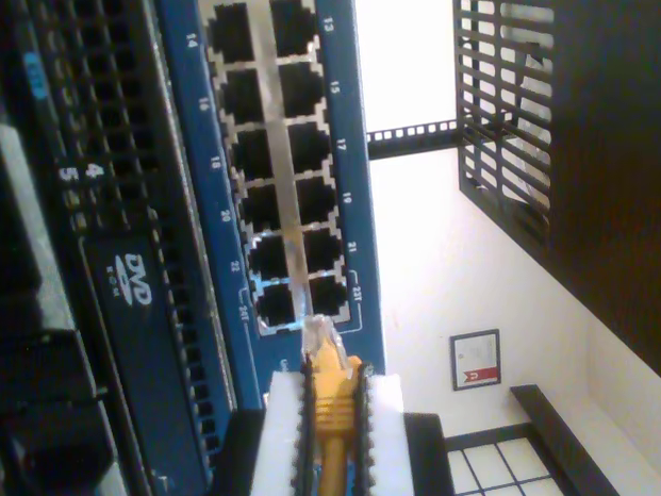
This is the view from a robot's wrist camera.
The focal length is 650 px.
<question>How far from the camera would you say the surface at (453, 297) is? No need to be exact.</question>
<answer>301cm</answer>
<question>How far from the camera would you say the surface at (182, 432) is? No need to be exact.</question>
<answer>17cm</answer>
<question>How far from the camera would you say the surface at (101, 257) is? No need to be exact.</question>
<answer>15cm</answer>
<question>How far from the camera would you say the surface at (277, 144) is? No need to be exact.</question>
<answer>16cm</answer>
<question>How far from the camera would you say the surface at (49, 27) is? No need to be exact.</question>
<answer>13cm</answer>
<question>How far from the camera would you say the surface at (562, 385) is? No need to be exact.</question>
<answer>337cm</answer>
